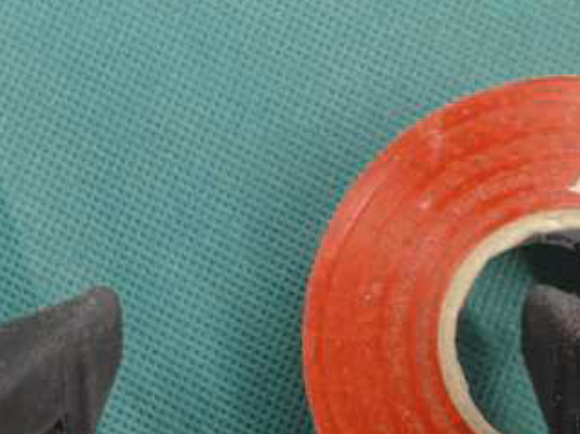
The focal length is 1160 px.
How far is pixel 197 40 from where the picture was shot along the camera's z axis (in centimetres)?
18.7

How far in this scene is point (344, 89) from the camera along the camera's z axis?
186 millimetres

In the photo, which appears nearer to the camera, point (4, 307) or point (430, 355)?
point (430, 355)

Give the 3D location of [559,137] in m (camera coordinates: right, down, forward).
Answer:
(0.037, -0.011, 0.164)

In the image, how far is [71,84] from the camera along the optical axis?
18.6cm

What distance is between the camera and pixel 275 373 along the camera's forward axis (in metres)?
0.178

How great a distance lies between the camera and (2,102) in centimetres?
18.6

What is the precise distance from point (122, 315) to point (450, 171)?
5.5 centimetres

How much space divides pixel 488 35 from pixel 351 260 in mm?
48

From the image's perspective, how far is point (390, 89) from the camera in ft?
0.609

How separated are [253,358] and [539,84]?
0.058m

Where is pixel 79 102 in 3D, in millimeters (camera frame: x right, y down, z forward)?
(-33, -18, 186)

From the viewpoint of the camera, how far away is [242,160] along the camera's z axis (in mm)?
184

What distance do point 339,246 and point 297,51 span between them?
0.039m

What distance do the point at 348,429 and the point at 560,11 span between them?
3.00 inches

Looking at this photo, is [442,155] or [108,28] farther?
[108,28]

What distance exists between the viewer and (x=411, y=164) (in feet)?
0.539

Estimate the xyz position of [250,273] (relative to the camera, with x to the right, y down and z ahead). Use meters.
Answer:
(-0.006, 0.009, 0.181)

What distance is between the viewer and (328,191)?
183 millimetres

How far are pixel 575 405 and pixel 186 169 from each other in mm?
73

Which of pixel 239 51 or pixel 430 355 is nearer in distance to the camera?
pixel 430 355
